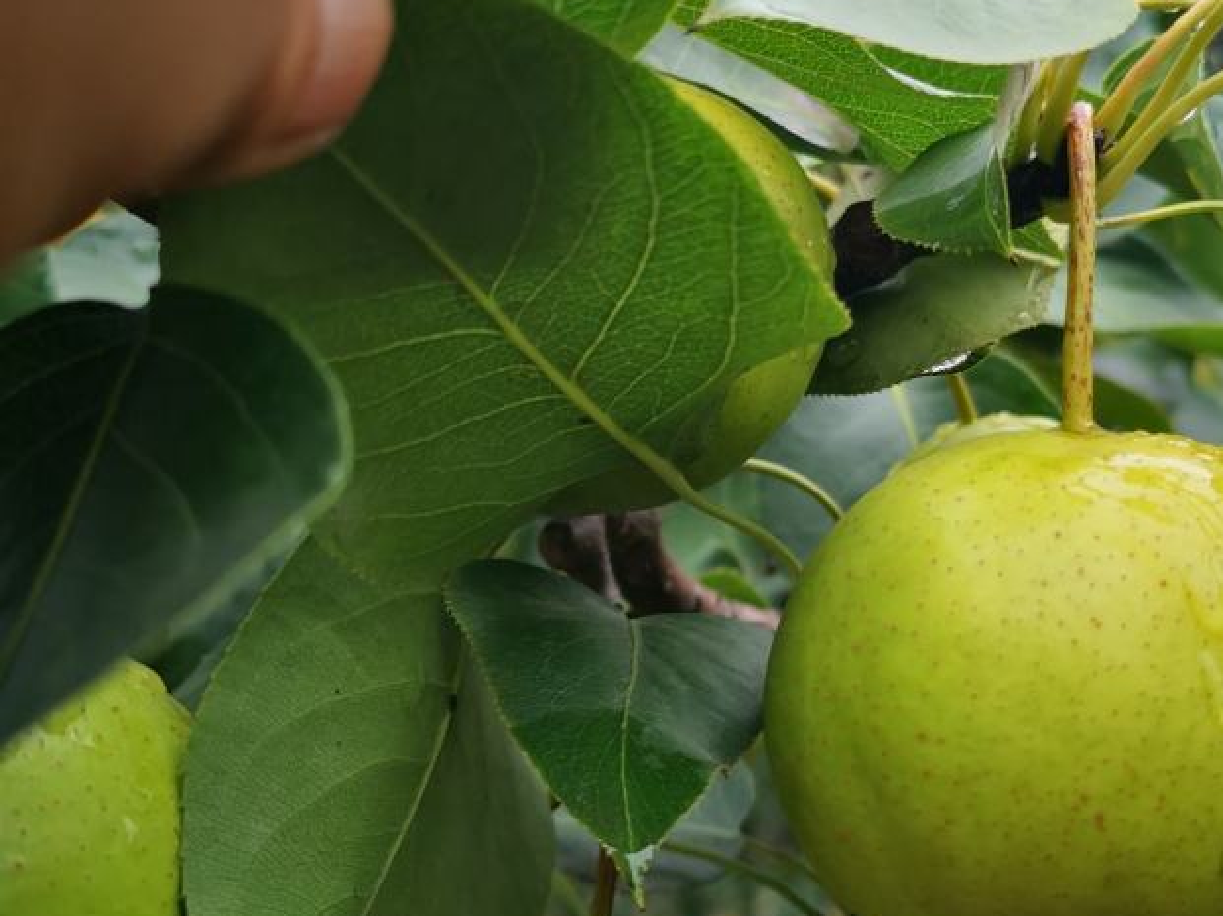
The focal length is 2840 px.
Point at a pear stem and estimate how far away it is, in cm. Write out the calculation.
Position in the image: (1078, 274)
Endpoints: (1074, 430), (1082, 101)
Apparent size = √((1082 - 1074)² + (430 - 101)²) = 329 px
Real size ≈ 3.8 cm
Depth = focal length · real size / apparent size = 2840 · 3.8 / 329 = 32.8 cm
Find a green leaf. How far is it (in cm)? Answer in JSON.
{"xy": [349, 863], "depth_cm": 32.6}
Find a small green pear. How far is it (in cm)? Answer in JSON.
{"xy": [1099, 704], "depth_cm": 29.5}
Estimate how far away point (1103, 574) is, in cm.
29.8
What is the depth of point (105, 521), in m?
0.256
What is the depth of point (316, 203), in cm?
27.7
